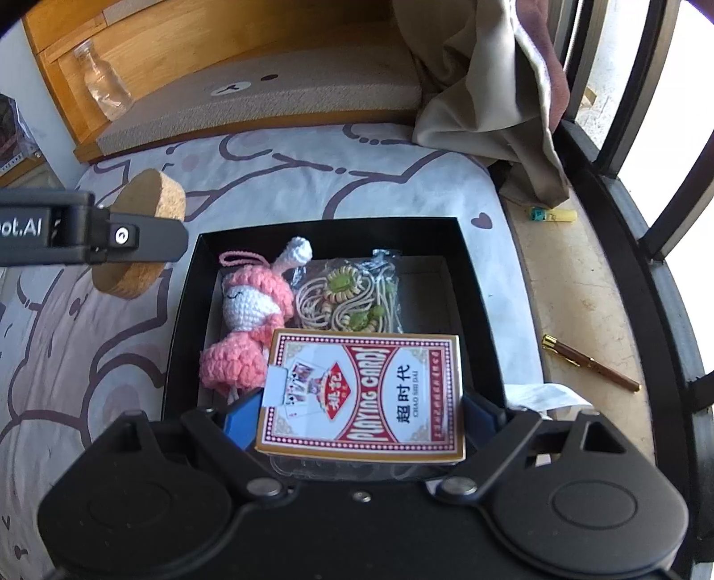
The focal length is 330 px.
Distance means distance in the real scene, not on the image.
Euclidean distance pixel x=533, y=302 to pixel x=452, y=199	0.145 m
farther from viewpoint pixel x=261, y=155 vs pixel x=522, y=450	pixel x=261, y=155
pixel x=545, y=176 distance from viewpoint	0.364 m
